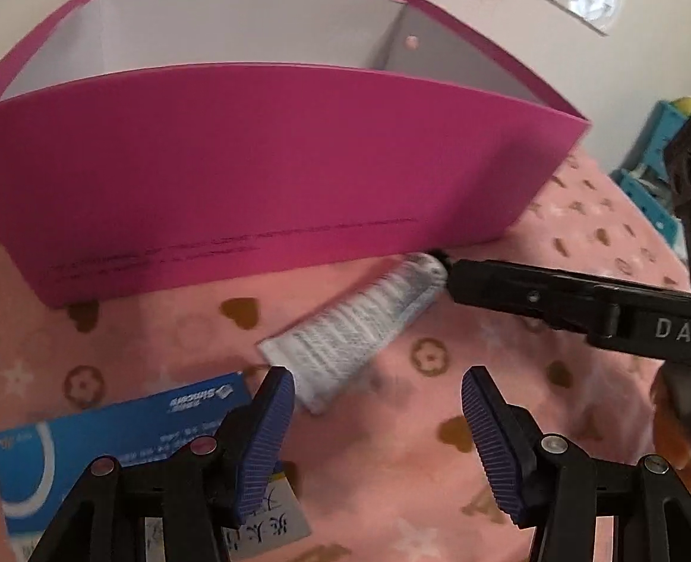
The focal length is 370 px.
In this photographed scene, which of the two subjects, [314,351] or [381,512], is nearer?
[381,512]

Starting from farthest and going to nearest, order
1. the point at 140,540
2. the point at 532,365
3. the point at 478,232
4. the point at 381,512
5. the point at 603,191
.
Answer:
the point at 603,191 > the point at 478,232 > the point at 532,365 > the point at 381,512 > the point at 140,540

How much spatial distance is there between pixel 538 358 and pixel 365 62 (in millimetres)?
312

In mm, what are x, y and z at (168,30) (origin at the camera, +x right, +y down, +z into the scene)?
(-153, -206, 227)

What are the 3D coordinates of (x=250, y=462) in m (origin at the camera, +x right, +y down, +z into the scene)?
(-0.023, 0.042, 0.075)

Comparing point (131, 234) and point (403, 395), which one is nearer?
point (131, 234)

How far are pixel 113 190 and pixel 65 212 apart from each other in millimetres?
22

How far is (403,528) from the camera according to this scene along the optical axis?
0.112 meters

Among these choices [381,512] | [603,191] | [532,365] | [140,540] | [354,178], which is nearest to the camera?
[140,540]

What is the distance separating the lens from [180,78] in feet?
0.269

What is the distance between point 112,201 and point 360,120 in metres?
0.090

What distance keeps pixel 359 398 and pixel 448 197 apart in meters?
0.103

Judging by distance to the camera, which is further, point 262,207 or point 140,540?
point 262,207

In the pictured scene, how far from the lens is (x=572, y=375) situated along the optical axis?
17.1cm

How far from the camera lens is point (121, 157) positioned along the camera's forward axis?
0.094 m

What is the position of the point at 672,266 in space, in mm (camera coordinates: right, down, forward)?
(356, -16, 282)

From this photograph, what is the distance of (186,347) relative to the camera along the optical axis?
14.1cm

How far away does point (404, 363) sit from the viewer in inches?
6.25

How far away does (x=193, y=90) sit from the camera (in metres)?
0.087

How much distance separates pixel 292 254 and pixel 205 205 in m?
0.053

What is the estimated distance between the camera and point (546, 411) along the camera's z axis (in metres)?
0.154

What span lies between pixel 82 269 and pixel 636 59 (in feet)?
2.575

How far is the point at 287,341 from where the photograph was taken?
0.484ft
